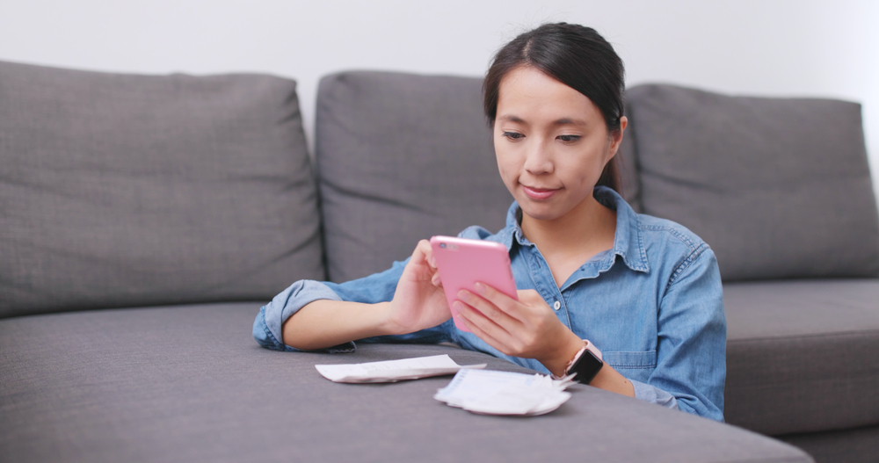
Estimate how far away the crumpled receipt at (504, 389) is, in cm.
71.3
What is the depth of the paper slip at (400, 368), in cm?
81.6
